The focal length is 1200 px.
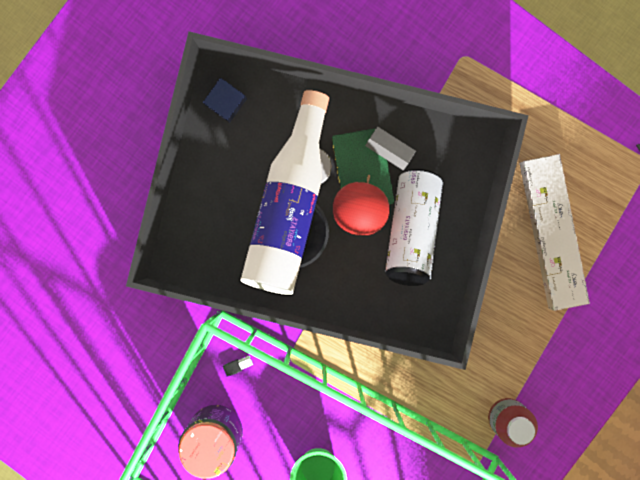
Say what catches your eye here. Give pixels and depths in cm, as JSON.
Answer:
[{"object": "bottle", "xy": [513, 422], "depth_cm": 138.8}, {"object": "cube", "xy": [225, 100], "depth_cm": 145.0}]

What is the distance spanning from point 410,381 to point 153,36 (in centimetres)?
53.5

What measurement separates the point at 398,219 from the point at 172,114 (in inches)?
11.51

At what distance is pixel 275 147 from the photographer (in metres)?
1.49

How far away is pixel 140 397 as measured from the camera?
4.902 ft

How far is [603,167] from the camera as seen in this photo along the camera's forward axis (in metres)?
1.49

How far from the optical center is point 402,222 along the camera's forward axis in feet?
4.65

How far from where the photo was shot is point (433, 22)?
1.49 m

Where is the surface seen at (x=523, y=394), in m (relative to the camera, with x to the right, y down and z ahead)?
(0.253, 0.192, 1.494)

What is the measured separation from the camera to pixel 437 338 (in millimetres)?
1489

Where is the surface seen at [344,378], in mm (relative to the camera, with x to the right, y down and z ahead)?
(30, 171, 1484)

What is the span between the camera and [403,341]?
1489 mm

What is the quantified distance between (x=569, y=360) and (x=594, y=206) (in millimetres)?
194

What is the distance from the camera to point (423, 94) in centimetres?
137.0

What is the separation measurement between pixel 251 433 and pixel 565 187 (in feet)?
1.61
